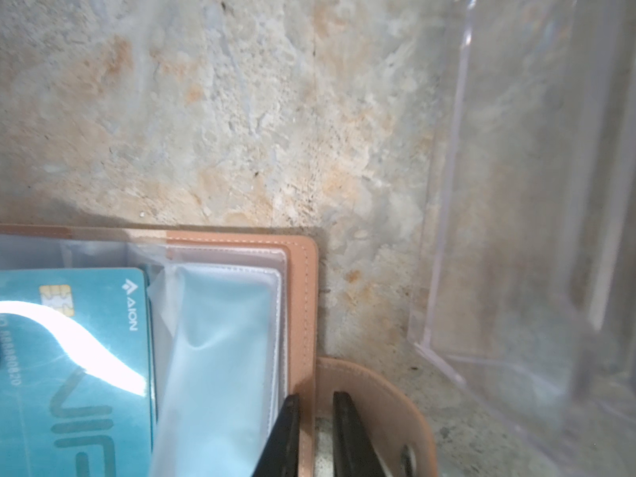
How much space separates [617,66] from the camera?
78mm

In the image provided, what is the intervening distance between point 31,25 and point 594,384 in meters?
0.24

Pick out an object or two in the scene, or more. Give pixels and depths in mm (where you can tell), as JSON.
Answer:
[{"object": "teal VIP credit card", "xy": [72, 372], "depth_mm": 97}, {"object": "clear plastic stand", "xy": [526, 248]}]

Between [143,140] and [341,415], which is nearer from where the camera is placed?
[341,415]

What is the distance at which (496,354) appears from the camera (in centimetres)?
8.8

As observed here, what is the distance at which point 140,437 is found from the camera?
101 millimetres

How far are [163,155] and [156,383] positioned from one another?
0.08 metres

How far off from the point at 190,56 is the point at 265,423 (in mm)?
130

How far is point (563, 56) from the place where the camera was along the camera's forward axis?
80 mm

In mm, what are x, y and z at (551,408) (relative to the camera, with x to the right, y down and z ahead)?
(78, 53, 86)

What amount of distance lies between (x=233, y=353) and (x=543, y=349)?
0.11 meters

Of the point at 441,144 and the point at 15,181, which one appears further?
the point at 15,181

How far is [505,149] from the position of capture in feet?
0.28

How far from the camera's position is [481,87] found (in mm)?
85

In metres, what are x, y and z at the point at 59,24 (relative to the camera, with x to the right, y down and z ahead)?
(-0.103, -0.079, 0.111)

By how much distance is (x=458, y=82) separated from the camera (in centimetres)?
8.6

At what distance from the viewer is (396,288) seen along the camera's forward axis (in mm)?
92
